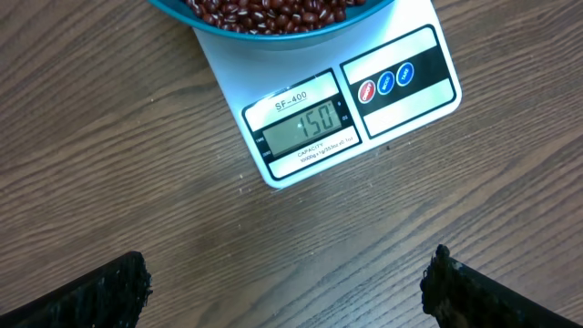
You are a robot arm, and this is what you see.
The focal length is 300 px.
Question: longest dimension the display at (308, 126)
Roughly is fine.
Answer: 52mm or so.

